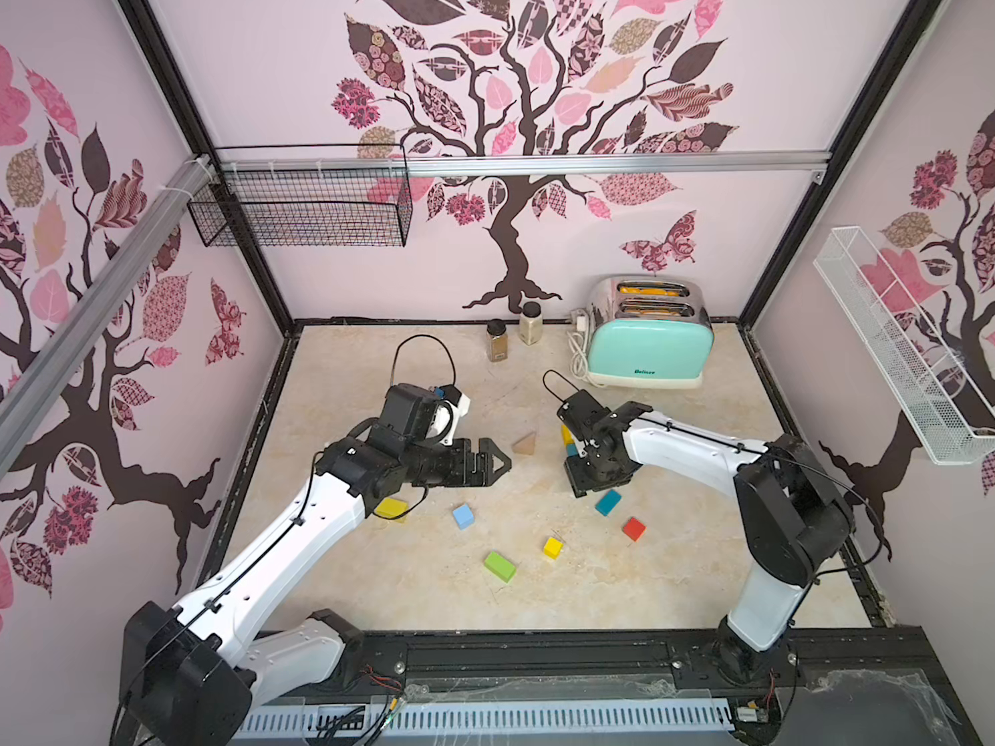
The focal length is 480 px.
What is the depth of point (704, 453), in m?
0.556
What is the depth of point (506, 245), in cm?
112.2
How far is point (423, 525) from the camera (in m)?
0.909
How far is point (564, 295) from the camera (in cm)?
123.6
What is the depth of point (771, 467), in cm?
52.7
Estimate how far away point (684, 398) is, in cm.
108.6
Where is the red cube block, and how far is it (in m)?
(633, 527), 0.896 m
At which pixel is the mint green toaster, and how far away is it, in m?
(646, 332), 0.994 m
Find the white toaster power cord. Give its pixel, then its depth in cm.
(580, 320), 108.9 cm
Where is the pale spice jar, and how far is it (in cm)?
(531, 320), 113.3 cm
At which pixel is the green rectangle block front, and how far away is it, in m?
(499, 564), 0.843 m
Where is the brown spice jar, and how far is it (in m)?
(498, 343), 1.111 m
